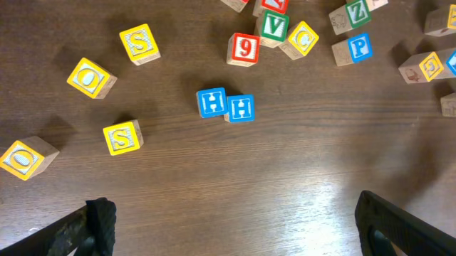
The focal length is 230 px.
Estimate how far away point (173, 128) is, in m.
0.284
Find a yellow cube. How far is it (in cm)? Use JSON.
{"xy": [90, 79], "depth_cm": 23.2}
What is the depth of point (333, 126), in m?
0.329
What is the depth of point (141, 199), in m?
0.285
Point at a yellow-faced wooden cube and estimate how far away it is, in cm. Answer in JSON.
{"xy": [122, 134], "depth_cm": 24.3}
